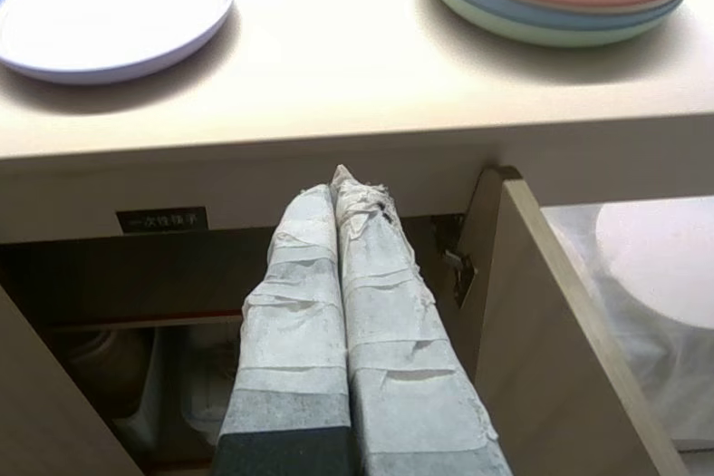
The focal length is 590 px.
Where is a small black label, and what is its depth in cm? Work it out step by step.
Position in the image: (186, 218)
Opposite edges: (119, 222), (207, 218)
Size in pixels = √((207 - 119)² + (222 - 218)²) = 88 px
Physical size ≈ 6.8 cm
Distance = focal length × physical size / size in pixels = 590 × 6.8 / 88 = 45.6 cm
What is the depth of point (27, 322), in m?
0.53
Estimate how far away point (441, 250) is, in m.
0.52
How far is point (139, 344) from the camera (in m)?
0.95
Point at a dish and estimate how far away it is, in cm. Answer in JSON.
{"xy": [109, 4], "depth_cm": 47.3}
